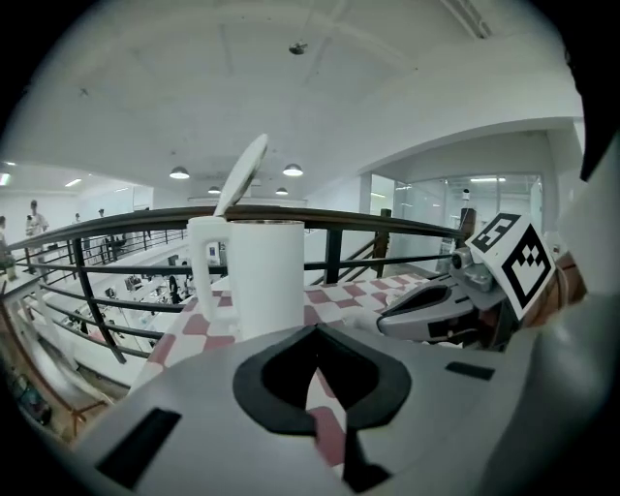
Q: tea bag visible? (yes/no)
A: No
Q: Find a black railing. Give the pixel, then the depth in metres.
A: x=387, y=224, 0.67 m
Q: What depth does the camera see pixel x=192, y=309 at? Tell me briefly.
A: Relative to the camera, pixel x=192, y=309 sits at a depth of 0.32 m.
